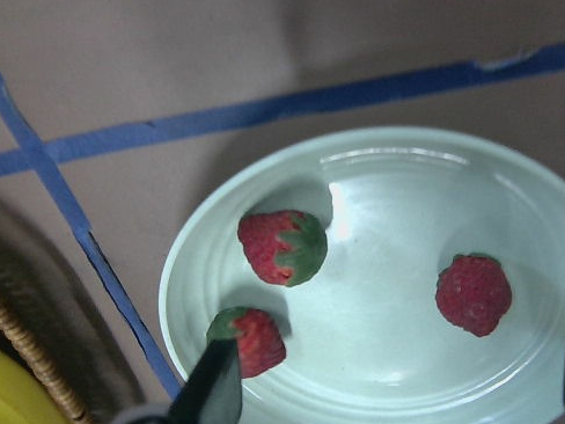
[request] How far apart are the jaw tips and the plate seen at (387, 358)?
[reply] 11.6 cm
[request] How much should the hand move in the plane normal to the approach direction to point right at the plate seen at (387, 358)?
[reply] left 0.1 cm / down 5.4 cm
